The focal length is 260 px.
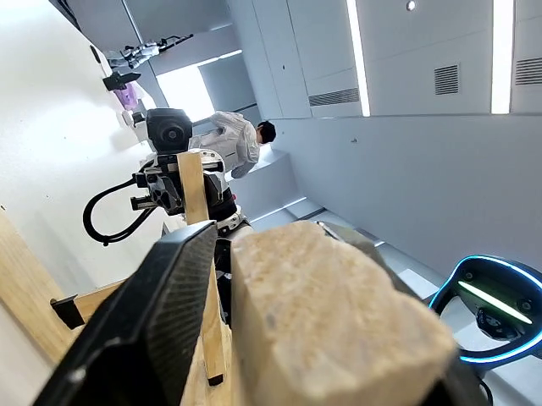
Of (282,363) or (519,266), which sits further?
(519,266)

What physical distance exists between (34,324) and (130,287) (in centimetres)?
19.4

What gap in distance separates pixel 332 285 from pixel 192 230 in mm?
48

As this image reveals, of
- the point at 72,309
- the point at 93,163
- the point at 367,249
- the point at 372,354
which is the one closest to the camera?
the point at 372,354

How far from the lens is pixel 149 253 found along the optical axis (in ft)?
0.234

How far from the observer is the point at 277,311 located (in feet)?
0.198

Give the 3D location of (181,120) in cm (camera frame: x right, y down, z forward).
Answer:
(-9.7, -10.5, 28.0)

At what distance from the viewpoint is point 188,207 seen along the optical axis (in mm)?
237

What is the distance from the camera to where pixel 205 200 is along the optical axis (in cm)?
24.3

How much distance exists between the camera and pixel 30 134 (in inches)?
12.04

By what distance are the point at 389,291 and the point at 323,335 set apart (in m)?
0.020

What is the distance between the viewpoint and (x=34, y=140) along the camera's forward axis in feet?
1.020

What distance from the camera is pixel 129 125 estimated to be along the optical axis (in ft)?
2.769

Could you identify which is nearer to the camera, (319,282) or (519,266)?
(319,282)

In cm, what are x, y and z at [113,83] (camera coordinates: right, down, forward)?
(-44.9, -38.0, 73.3)

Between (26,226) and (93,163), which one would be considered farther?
(93,163)

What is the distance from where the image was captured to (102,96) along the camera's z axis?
68.3 cm

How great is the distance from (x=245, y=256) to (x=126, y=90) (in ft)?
3.311

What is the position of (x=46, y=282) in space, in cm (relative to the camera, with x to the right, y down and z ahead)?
(-18.9, 5.6, 21.5)

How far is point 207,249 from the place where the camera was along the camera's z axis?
8.8cm

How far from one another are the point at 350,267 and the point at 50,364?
23.6 centimetres

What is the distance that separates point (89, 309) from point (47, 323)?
2.8cm

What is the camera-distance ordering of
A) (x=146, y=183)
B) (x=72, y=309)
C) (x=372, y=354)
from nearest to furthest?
(x=372, y=354) → (x=72, y=309) → (x=146, y=183)
